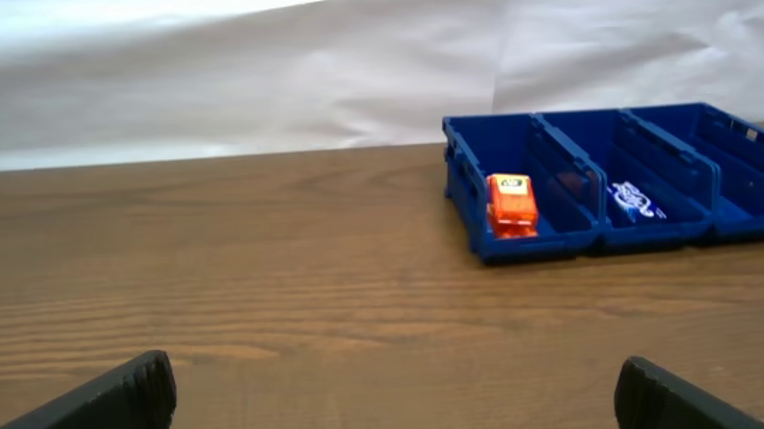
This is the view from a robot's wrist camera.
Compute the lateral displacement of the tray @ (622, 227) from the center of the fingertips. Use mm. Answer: Best guess: 180 millimeters to the right.
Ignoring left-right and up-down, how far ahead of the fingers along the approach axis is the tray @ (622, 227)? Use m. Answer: 0.278 meters ahead.
